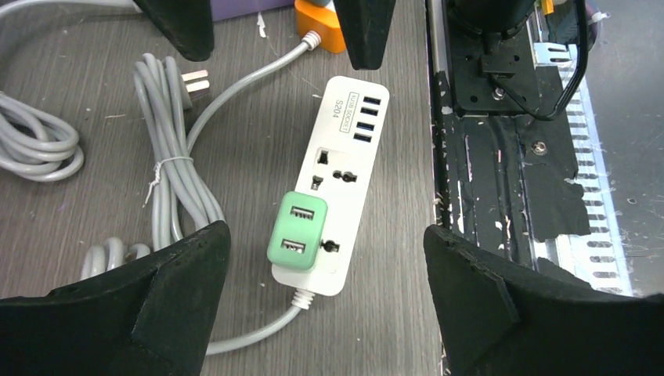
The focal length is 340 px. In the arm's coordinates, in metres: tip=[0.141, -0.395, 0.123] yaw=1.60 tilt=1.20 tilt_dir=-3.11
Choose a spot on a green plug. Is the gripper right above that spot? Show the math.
Green plug: pixel (294, 246)
Spot straight below the gripper: (330, 254)
Offset right in the image ≈ -0.018 m
Offset up in the image ≈ -0.001 m
Image right, in the arm's axes = (cos(yaw), sin(yaw)) = (cos(1.60), sin(1.60)) = (-0.029, 1.000)
Image up, in the arm's axes = (-sin(yaw), cos(yaw)) = (-1.000, -0.029)
Move = offset right × image right + offset up × image up = -0.018 × (-0.029, 1.000) + (-0.001) × (-1.000, -0.029) = (0.002, -0.018) m
Goal = tip + move = (0.141, -0.395) + (0.002, -0.018) = (0.143, -0.413) m
Length of the move = √(0.002² + (-0.018)²) = 0.018 m
Lined up (within 0.02 m)? 0.018 < 0.02, so yes
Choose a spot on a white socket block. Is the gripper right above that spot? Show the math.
White socket block: pixel (340, 157)
Spot straight below the gripper: (330, 254)
Offset right in the image ≈ 0.007 m
Offset up in the image ≈ 0.069 m
Image right, in the arm's axes = (cos(yaw), sin(yaw)) = (cos(1.60), sin(1.60)) = (-0.029, 1.000)
Image up, in the arm's axes = (-sin(yaw), cos(yaw)) = (-1.000, -0.029)
Move = offset right × image right + offset up × image up = 0.007 × (-0.029, 1.000) + 0.069 × (-1.000, -0.029) = (-0.069, 0.005) m
Goal = tip + move = (0.141, -0.395) + (-0.069, 0.005) = (0.072, -0.390) m
Length of the move = √((-0.069)² + 0.005²) = 0.069 m
Lined up (within 0.02 m)? 0.069 ≥ 0.02, so no
